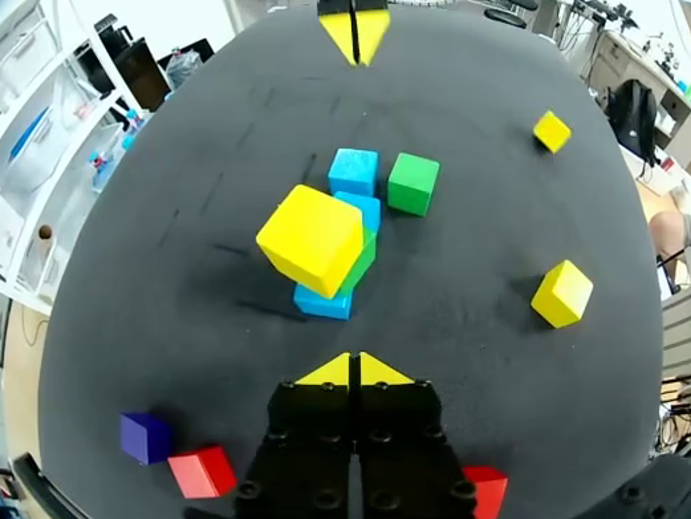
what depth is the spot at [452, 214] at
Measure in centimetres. Approx. 19.8 centimetres
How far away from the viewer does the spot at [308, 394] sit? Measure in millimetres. Approx. 79 millimetres
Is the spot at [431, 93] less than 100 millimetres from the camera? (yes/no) No
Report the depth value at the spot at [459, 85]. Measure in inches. Approx. 10.5 inches
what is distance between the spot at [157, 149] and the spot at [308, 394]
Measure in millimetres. Approx. 349 millimetres
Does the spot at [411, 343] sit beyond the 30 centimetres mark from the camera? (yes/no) No
